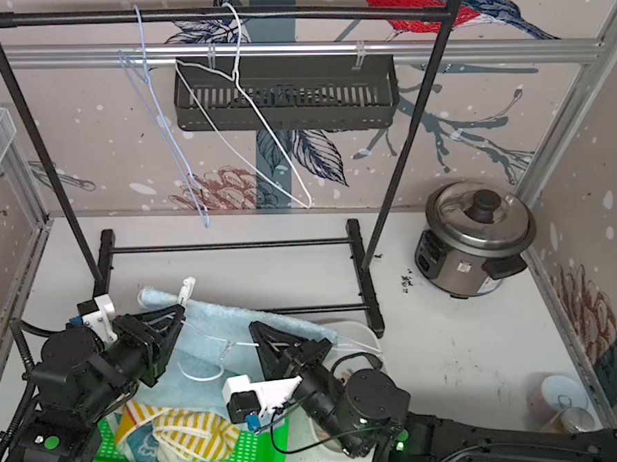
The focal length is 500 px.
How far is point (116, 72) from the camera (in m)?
0.896
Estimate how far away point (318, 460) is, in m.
0.854
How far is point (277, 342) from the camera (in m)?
0.681
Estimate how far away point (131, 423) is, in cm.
81.3
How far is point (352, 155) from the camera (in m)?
1.169
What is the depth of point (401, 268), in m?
1.121
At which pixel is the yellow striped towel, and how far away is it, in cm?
(195, 437), 82.1 cm
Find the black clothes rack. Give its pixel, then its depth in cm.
(211, 1), 91.2 cm
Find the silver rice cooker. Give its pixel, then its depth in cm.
(478, 233), 94.8 cm
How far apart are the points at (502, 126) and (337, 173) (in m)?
0.371
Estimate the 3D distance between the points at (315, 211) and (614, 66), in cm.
66.7
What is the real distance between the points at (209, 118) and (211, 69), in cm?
9.1
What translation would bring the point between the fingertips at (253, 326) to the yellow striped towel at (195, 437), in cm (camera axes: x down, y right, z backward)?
20.2, -9.5, -13.4
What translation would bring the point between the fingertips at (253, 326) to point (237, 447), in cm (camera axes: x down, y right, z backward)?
23.6, -2.8, -18.0
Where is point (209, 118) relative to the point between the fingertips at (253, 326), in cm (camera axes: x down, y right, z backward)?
-32.9, -7.4, -16.3
